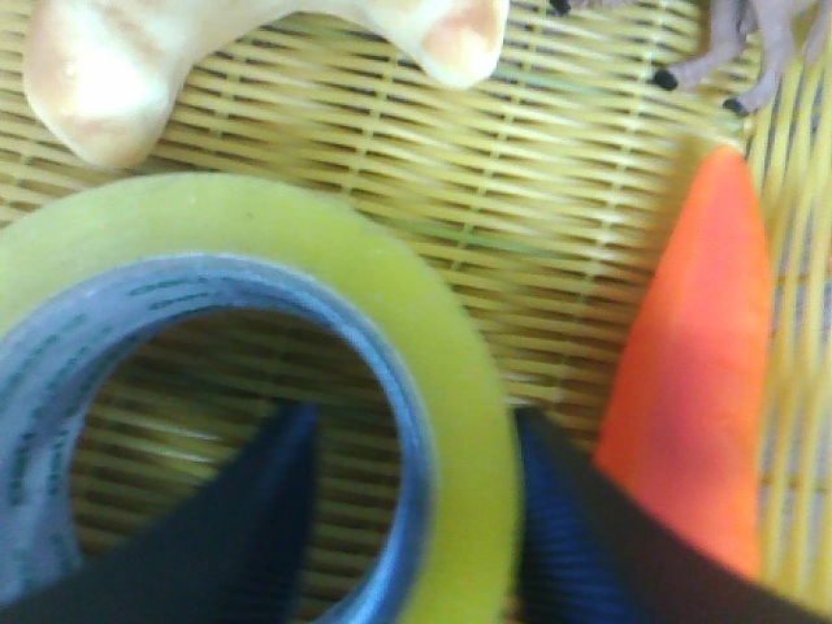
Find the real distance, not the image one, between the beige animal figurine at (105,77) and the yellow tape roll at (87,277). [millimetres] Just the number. 62
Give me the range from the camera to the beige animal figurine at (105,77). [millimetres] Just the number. 140
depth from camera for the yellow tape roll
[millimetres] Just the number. 100
